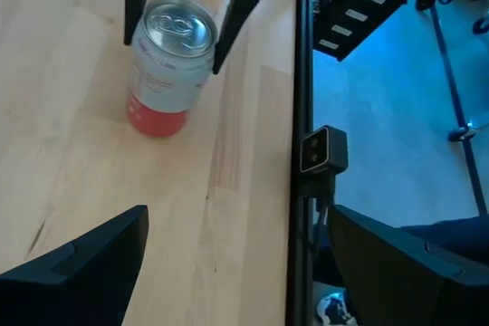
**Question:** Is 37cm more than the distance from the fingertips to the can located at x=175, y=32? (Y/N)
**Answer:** Y

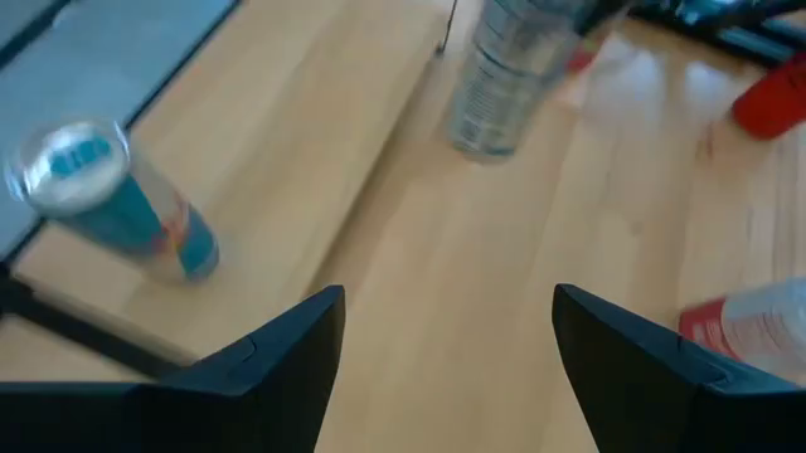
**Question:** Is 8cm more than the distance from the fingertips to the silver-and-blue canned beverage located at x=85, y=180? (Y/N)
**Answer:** N

